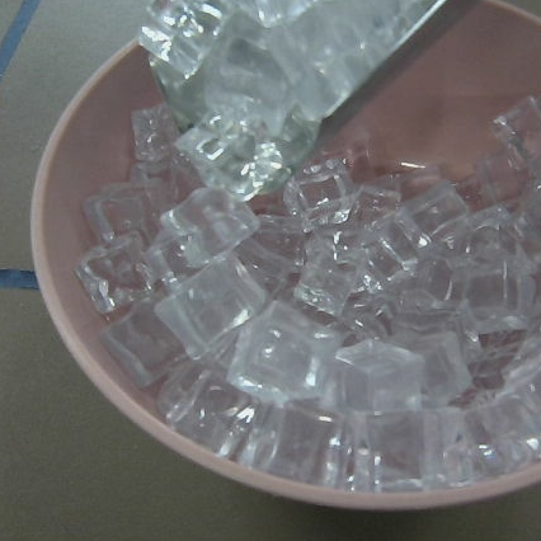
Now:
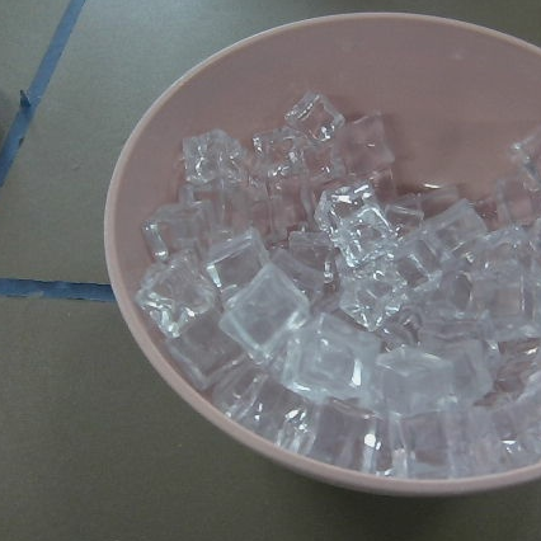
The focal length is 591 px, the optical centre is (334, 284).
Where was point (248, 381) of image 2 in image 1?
[194, 377]
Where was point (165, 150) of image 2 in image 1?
[112, 123]
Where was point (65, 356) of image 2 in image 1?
[15, 350]
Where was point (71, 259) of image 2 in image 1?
[26, 246]
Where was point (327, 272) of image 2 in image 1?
[297, 259]
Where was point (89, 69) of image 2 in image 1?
[54, 45]
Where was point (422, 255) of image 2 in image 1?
[396, 241]
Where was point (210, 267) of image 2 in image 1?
[157, 251]
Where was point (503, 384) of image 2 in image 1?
[485, 380]
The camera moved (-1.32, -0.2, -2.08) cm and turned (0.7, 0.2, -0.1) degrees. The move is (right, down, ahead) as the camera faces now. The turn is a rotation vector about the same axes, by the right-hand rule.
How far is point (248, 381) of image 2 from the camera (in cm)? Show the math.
Match in image 1: (194, 377)
Lens distortion: small
Without the rotation = (194, 377) rotated by (-0.7, -0.2, 0.1) degrees = (191, 384)
Parallax in x = 191 - 248 = -57 px
Pixels from centre = 191 - 334 = -143 px
Depth = (focal length · move right - pixels from centre · move ahead) / parallax = (591 · (-1.32) - (-143) · (-2.08)) / (-57) = (-780.12 - 297.44) / (-57) = -1077.56 / (-57) = 18.9 cm
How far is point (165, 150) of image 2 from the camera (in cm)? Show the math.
Match in image 1: (112, 123)
Lens distortion: small
Without the rotation = (112, 123) rotated by (-0.7, -0.2, 0.1) degrees = (111, 130)
Parallax in x = 111 - 165 = -54 px
Pixels from centre = 111 - 334 = -223 px
Depth = (focal length · move right - pixels from centre · move ahead) / parallax = (591 · (-1.32) - (-223) · (-2.08)) / (-54) = (-780.12 - 463.84) / (-54) = -1243.96 / (-54) = 23.0 cm
